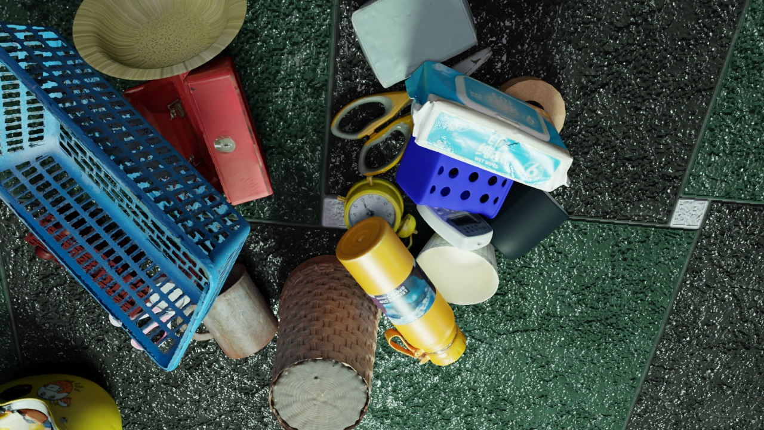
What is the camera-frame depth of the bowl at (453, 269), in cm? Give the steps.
Opposite edges: (417, 262), (496, 262)
Physical size across the view ≈ 10.9 cm
Apparent size = 496 − 417 = 79 px
Focal length ≈ 550 px
Depth = focal length × physical size ÷ apparent size = 550 × 10.9 ÷ 79 = 75.9 cm
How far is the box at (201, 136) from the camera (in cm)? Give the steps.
Opposite edges: (191, 71), (235, 205)
Physical size across the view ≈ 16.8 cm
Apparent size = √((235 − 191)² + (205 − 71)²) = 141 px
Depth = focal length × physical size ÷ apparent size = 550 × 16.8 ÷ 141 = 65.5 cm
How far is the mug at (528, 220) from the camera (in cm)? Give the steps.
Opposite edges: (493, 245), (548, 193)
Physical size across the view ≈ 10.2 cm
Apparent size = √((548 − 493)² + (245 − 193)²) = 76 px
Depth = focal length × physical size ÷ apparent size = 550 × 10.2 ÷ 76 = 73.8 cm
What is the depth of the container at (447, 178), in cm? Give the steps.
Opposite edges: (399, 164), (500, 207)
Physical size across the view ≈ 13.7 cm
Apparent size = √((500 − 399)² + (207 − 164)²) = 110 px
Depth = focal length × physical size ÷ apparent size = 550 × 13.7 ÷ 110 = 68.5 cm
